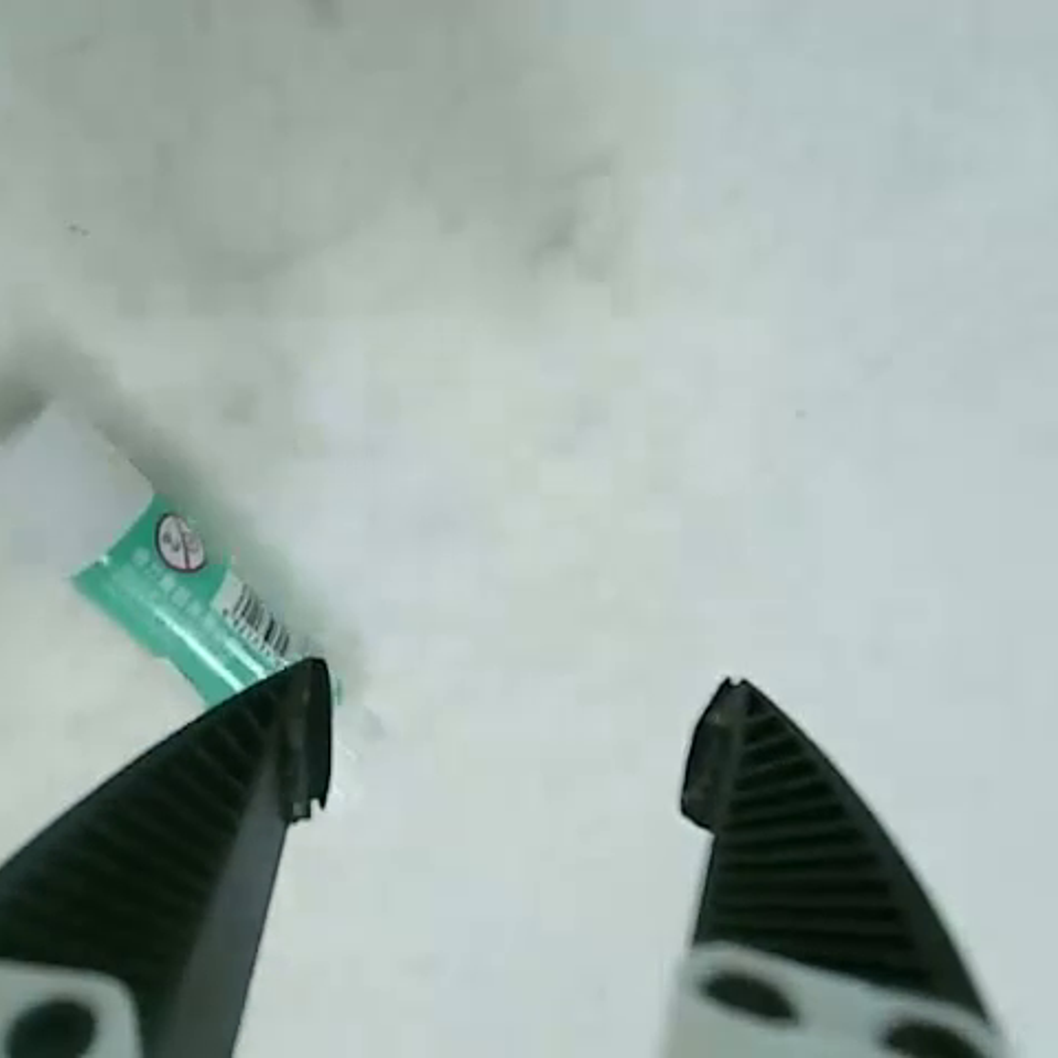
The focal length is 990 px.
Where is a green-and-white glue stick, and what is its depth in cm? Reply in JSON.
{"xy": [91, 512], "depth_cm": 15.2}
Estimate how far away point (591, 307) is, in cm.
17.7
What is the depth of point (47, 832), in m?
0.09
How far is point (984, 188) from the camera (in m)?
0.19
